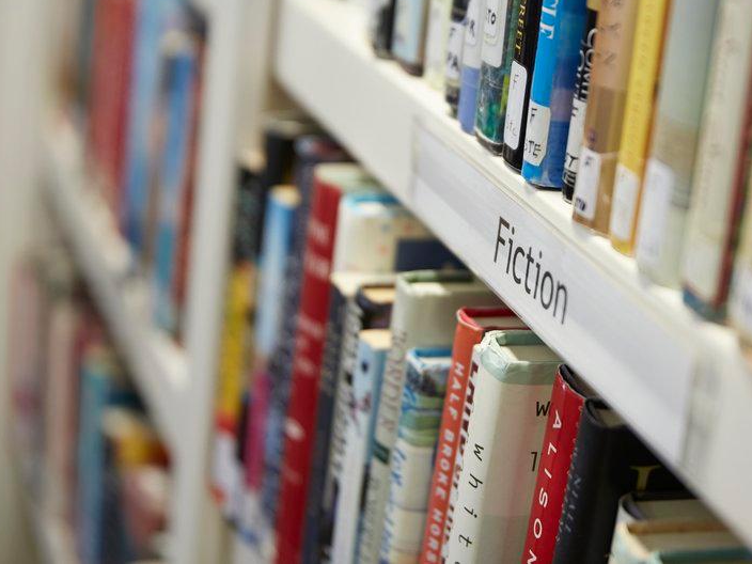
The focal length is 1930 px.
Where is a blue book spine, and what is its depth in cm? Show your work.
Position in the image: (173, 182)
Endpoints: (160, 327), (186, 38)
Size in pixels = sqrt((186 - 160)**2 + (327 - 38)**2) = 290 px
Physical size ~ 19.3 cm
Distance from the camera = focal length * physical size / size in pixels = 1930 * 19.3 / 290 = 128.4 cm
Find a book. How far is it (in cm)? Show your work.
Position in the image: (285, 333)
Endpoints: (260, 545), (314, 135)
Size in pixels = sqrt((314 - 260)**2 + (545 - 135)**2) = 414 px
Physical size ~ 23.4 cm
Distance from the camera = focal length * physical size / size in pixels = 1930 * 23.4 / 414 = 109.1 cm
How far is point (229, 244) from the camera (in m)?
1.170
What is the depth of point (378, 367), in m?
0.972
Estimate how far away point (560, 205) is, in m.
0.863
